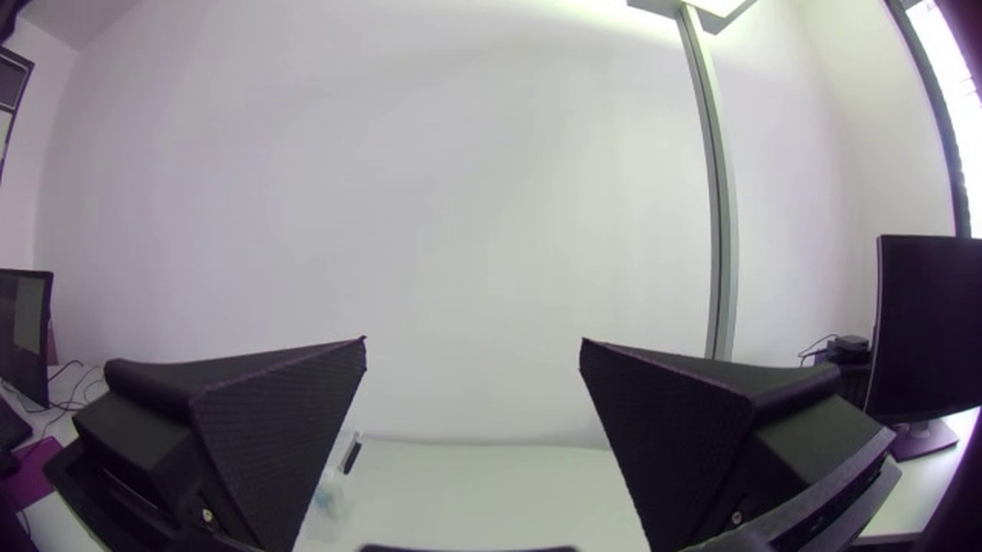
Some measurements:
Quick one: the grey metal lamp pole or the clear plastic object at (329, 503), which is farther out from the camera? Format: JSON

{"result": "grey metal lamp pole"}

